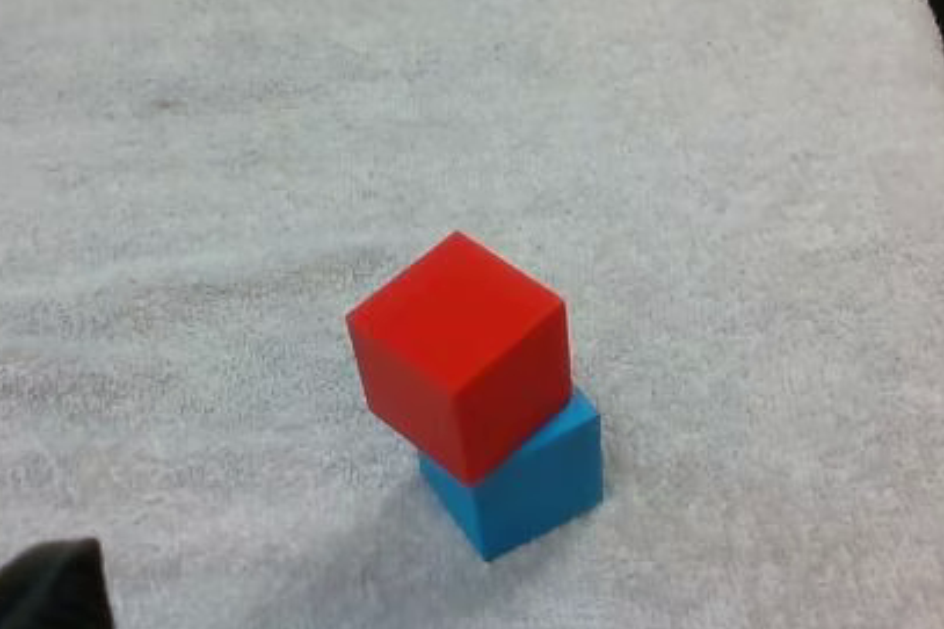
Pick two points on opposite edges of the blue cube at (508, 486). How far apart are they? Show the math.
Actual size ≈ 4.4 cm
Endpoints: (447, 510), (600, 451)
Size in the image = √((600 − 447)² + (510 − 451)²) = 164 px
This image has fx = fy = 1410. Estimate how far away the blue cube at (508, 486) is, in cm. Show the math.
Depth = focal length × actual size / size in the image = 1410 × 4.4 / 164 = 37.8 cm
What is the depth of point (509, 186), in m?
0.479
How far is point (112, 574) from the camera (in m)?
0.379
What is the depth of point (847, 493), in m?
0.383
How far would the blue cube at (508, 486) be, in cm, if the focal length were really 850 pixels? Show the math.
Depth = focal length × actual size / size in the image = 850 × 4.4 / 164 = 22.8 cm
